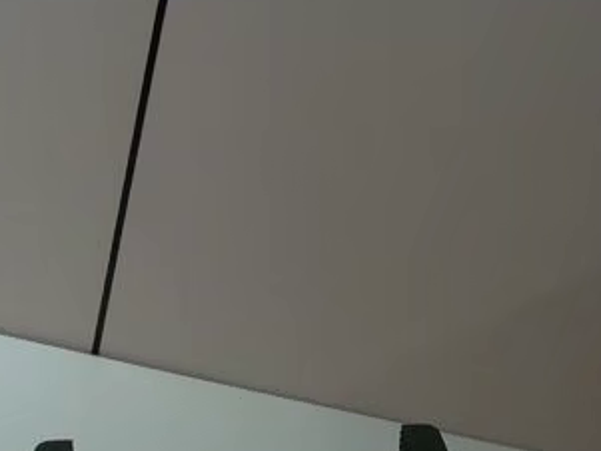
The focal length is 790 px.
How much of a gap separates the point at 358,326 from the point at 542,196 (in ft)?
0.403

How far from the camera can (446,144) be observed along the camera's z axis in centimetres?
40.3

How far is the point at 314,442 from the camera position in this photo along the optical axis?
470mm

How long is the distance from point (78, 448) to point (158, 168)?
0.156 meters

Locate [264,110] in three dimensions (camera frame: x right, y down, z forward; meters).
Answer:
(-0.019, -0.057, 0.394)

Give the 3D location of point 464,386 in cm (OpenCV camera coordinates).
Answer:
(9.6, 9.5, 47.7)

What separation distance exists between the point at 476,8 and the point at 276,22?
0.301 feet

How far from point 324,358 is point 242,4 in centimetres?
21.2

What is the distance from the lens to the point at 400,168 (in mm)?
409

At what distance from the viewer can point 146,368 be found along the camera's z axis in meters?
0.471

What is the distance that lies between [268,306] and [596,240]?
0.583ft

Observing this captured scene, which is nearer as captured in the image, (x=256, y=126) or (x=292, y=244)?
(x=256, y=126)

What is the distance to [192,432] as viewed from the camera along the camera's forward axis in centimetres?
44.6

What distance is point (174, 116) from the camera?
39.6 centimetres

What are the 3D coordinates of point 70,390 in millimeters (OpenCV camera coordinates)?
(-131, 94, 438)

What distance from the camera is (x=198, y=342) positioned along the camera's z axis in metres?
0.463

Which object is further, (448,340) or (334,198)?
(448,340)

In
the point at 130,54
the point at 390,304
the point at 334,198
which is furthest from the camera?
the point at 390,304

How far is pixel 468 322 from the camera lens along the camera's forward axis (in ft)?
1.493

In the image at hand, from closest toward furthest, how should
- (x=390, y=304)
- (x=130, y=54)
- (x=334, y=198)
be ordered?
1. (x=130, y=54)
2. (x=334, y=198)
3. (x=390, y=304)

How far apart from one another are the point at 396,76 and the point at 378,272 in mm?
111

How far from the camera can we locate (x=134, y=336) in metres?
0.461
